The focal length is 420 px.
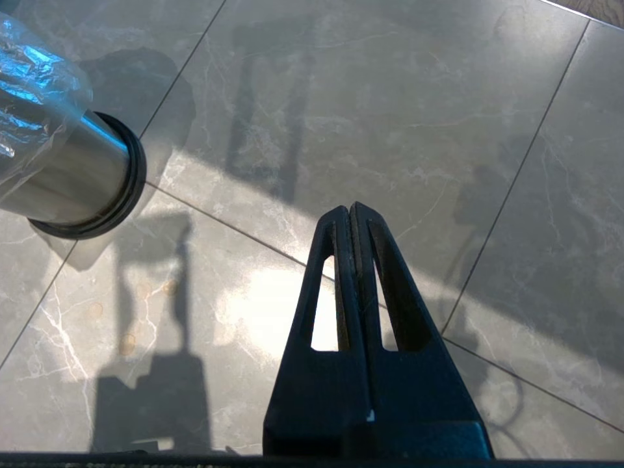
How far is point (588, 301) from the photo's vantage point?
603 millimetres

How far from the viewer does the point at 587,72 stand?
664 millimetres

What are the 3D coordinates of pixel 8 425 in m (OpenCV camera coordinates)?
(-0.474, 0.299, 0.651)

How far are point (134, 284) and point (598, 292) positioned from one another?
2.328 feet

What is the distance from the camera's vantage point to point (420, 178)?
65.9 centimetres

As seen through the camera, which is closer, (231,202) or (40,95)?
(40,95)

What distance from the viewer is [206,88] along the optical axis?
0.721 m

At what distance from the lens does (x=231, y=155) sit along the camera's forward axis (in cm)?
69.6

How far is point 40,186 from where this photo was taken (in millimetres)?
538

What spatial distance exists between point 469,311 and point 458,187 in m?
0.191

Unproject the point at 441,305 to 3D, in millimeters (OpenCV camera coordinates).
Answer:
(191, 107, 618)

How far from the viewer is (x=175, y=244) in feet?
2.225

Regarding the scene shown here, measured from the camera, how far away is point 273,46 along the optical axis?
2.376 ft

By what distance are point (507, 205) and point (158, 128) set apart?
0.584 metres

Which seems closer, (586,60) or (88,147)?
(88,147)

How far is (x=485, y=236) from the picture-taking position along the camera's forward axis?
631mm

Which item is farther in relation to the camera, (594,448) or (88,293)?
(88,293)

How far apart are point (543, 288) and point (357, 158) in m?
0.341

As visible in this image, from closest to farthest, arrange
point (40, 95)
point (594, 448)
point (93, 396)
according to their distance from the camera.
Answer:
1. point (40, 95)
2. point (594, 448)
3. point (93, 396)

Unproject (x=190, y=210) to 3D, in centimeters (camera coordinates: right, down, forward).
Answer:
(-19.8, -3.9, 68.6)

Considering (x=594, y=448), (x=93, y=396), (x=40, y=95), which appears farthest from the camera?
(x=93, y=396)

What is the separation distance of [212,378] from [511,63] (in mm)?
692

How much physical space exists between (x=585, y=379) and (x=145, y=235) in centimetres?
70.0
